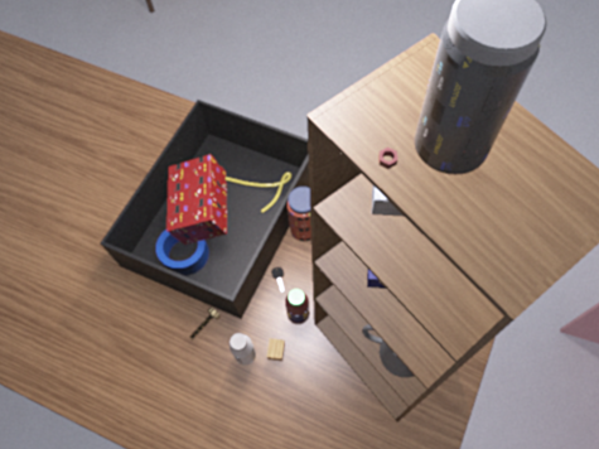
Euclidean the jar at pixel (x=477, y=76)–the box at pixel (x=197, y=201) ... 0.793 m
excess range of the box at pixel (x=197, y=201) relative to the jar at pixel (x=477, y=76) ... 0.721 m
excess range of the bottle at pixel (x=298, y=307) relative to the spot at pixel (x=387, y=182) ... 0.552 m
